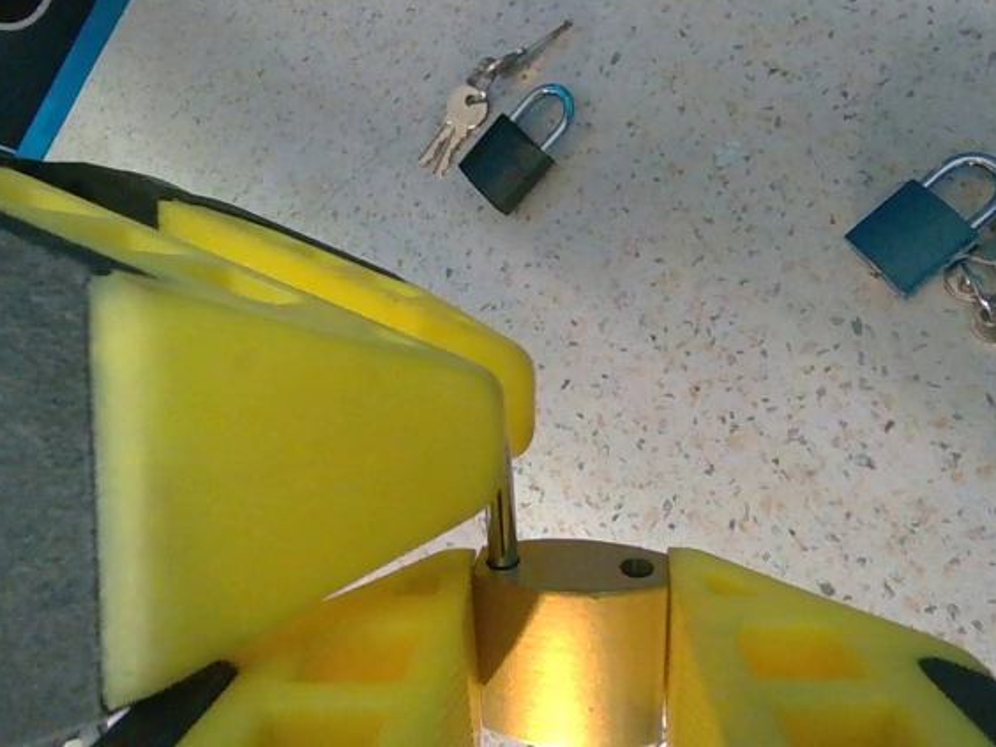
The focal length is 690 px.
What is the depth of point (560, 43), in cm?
27.7
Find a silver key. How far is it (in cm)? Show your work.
Position in the image: (467, 106)
Opposite edges: (435, 172), (477, 88)
Size in pixels = √((477 − 435)² + (172 − 88)²) = 94 px
Physical size ≈ 3.9 cm
Depth = focal length × physical size / size in pixels = 690 × 3.9 / 94 = 28.6 cm
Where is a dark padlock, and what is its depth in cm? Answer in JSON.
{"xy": [507, 163], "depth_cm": 26.2}
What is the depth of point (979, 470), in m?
0.18
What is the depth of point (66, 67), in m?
0.53
